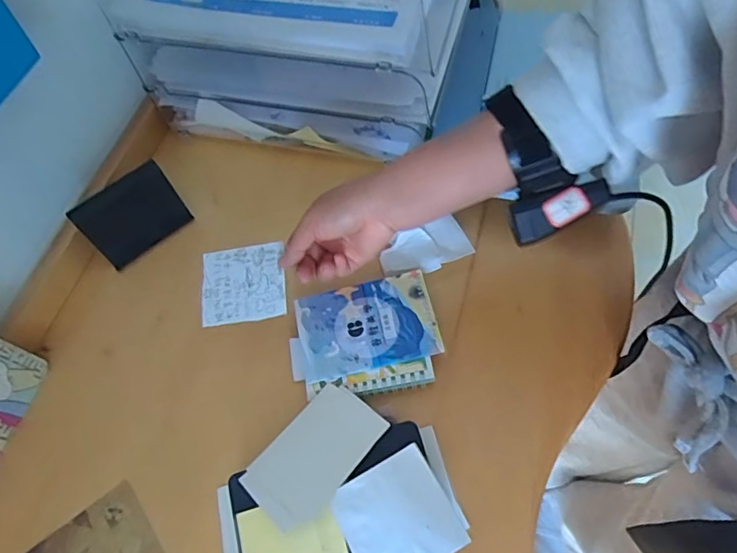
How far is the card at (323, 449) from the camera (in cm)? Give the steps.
Edge pixels: (368, 404), (265, 512)
Physical size ≈ 11.9 cm
Size in the image = sqrt((368 - 265)^2 + (512 - 404)^2) = 149 px
Focal length ≈ 520 px
Depth = focal length * physical size / size in the image = 520 * 11.9 / 149 = 41.5 cm
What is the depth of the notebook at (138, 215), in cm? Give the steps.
Edge pixels: (89, 240), (171, 184)
Physical size ≈ 10.3 cm
Size in the image = sqrt((171 - 89)^2 + (240 - 184)^2) = 99 px
Depth = focal length * physical size / size in the image = 520 * 10.3 / 99 = 54.1 cm
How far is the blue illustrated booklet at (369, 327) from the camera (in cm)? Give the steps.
Edge pixels: (300, 343), (433, 310)
Physical size ≈ 12.5 cm
Size in the image = sqrt((433 - 300)^2 + (343 - 310)^2) = 137 px
Depth = focal length * physical size / size in the image = 520 * 12.5 / 137 = 47.4 cm
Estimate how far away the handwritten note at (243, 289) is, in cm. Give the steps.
Edge pixels: (201, 287), (286, 287)
Physical size ≈ 7.3 cm
Size in the image = 286 - 201 = 85 px
Depth = focal length * physical size / size in the image = 520 * 7.3 / 85 = 44.7 cm
